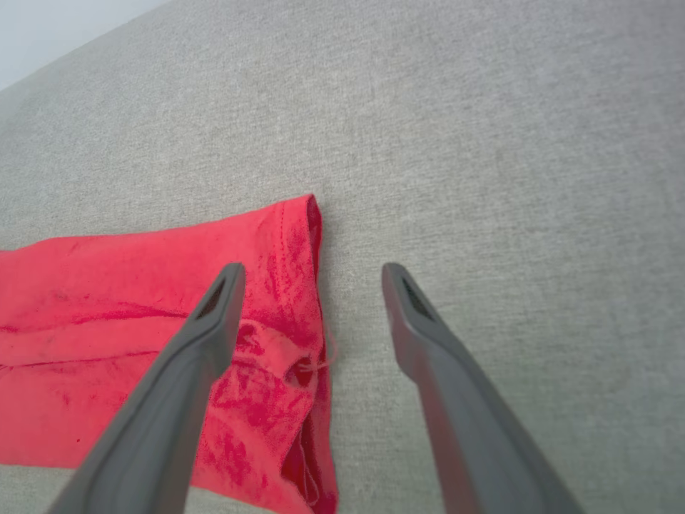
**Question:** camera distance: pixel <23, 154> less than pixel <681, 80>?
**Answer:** no

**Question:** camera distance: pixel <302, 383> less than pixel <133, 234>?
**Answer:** yes

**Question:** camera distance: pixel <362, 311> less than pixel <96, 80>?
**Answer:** yes

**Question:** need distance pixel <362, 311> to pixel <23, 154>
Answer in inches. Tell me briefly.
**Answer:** The distance from pixel <362, 311> to pixel <23, 154> is 14.4 inches.

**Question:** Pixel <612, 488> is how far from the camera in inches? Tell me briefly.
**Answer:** From the lens, pixel <612, 488> is about 4.8 inches away.

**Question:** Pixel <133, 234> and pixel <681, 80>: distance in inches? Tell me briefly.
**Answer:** Pixel <133, 234> and pixel <681, 80> are 11.4 inches apart.

